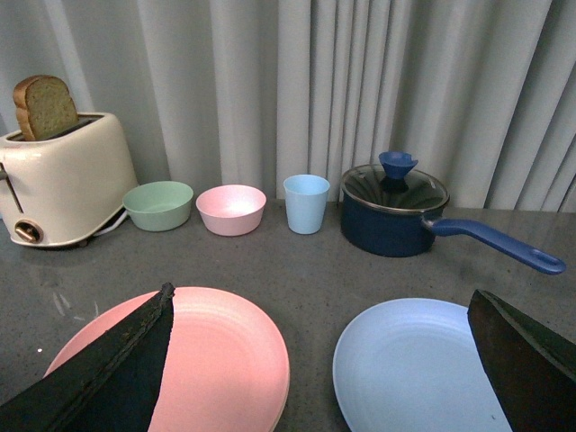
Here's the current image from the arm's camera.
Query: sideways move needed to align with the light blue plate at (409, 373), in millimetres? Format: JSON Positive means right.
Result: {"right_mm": 117}
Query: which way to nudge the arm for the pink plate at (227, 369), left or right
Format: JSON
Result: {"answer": "left"}
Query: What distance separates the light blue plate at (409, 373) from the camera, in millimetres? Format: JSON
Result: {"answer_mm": 371}
